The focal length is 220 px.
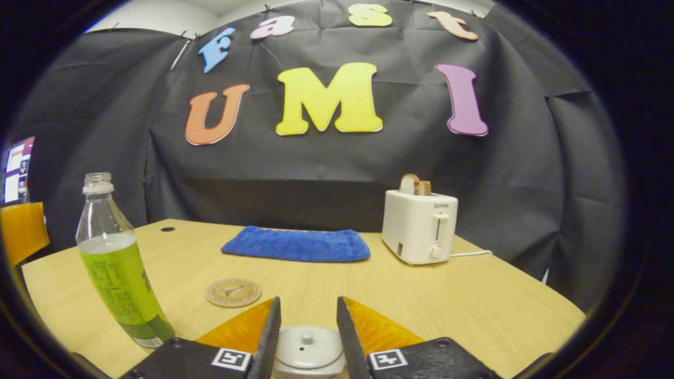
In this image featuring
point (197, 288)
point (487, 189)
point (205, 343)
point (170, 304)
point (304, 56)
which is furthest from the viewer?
point (304, 56)

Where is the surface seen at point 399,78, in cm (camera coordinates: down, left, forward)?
(-44.2, -22.9, 61.3)

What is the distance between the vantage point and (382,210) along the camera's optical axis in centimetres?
64.0

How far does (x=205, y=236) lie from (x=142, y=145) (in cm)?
74.6

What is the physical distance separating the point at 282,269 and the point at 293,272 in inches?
1.01

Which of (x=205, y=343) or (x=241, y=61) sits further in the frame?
(x=241, y=61)

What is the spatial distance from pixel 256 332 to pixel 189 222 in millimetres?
781

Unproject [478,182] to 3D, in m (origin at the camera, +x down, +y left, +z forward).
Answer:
(-0.038, -0.469, 0.577)

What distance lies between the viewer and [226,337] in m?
0.07

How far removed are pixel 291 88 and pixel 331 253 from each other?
657 millimetres

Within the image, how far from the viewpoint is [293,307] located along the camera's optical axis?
24.2 centimetres

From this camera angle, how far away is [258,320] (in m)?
0.09

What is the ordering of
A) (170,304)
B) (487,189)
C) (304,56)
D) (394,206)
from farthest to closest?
(304,56) → (487,189) → (394,206) → (170,304)

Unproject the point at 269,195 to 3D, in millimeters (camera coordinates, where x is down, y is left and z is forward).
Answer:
(22, 227, 679)

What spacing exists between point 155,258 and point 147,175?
718 mm

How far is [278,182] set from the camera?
2.205 feet

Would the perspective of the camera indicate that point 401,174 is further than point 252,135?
No

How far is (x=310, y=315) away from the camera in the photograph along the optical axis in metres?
0.23

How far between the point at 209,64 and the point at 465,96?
1172 mm

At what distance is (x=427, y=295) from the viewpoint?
278mm

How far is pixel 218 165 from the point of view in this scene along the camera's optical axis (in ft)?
2.31

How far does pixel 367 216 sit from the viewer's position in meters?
0.65

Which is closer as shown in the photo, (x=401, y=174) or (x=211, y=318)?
(x=211, y=318)
